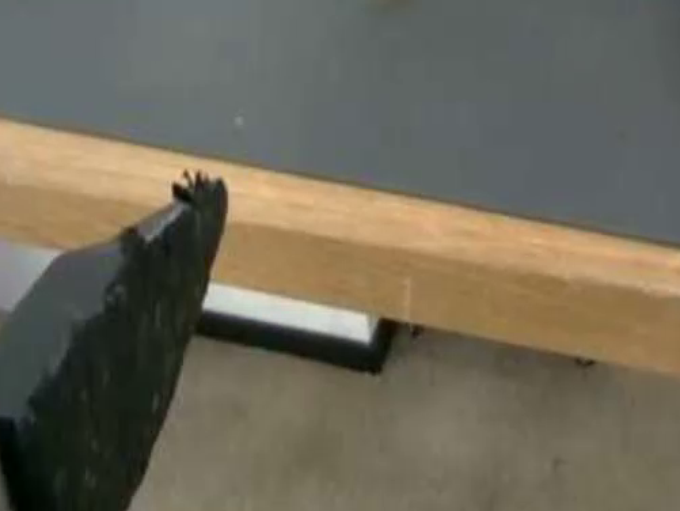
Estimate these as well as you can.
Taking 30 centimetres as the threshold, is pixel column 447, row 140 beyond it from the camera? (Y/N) N
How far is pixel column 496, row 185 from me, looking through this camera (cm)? 21.5 centimetres
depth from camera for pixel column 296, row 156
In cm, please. 24.8 centimetres
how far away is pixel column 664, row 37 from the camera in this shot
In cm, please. 27.4 centimetres
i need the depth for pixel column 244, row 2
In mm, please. 357 millimetres
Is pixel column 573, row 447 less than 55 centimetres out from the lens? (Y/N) N
